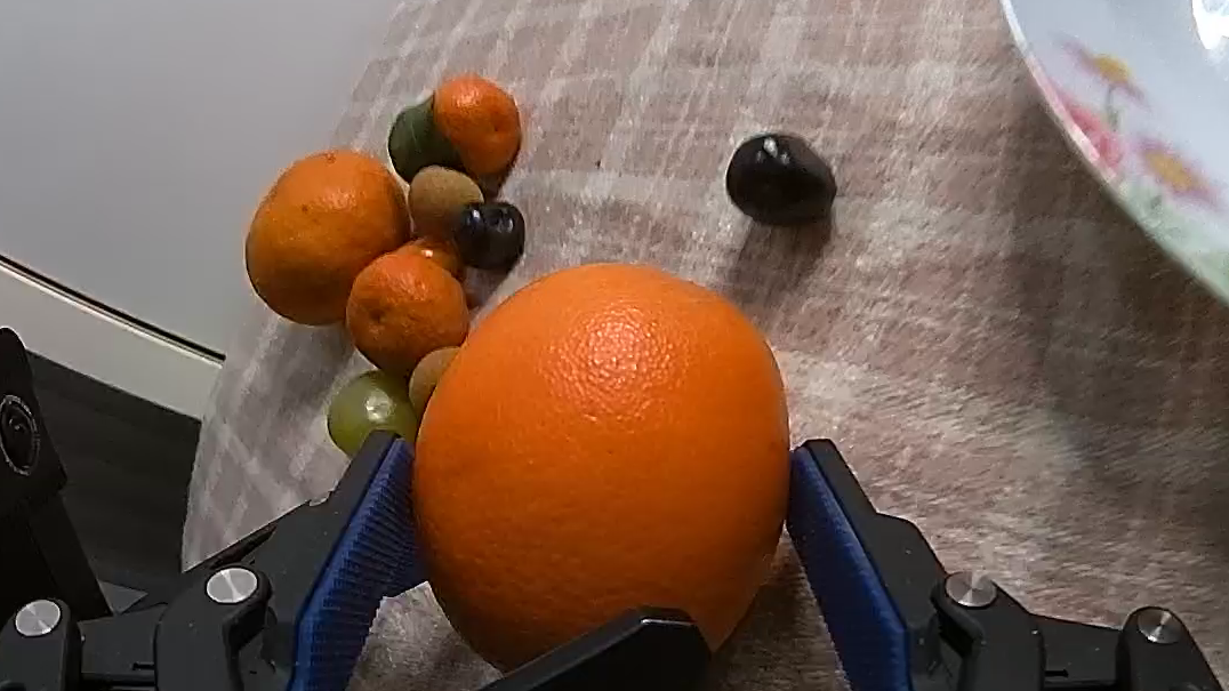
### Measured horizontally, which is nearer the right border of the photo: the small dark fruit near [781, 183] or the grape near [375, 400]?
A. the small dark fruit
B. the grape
A

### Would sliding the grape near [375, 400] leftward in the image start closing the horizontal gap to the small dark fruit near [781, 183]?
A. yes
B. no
B

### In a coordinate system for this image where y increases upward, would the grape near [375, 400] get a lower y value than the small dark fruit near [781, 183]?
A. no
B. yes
B

